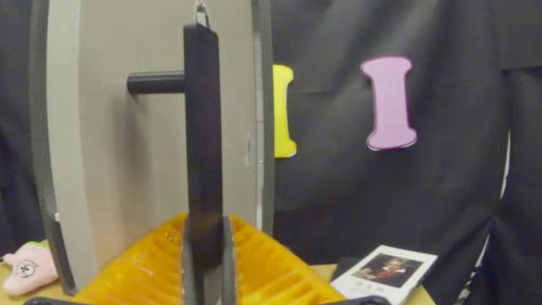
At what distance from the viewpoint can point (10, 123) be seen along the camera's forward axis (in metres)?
0.400

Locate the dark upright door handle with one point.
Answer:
(203, 144)

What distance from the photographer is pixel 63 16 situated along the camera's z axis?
0.046 meters

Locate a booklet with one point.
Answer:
(390, 270)

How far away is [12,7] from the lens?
0.371 meters

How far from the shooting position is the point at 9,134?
404mm
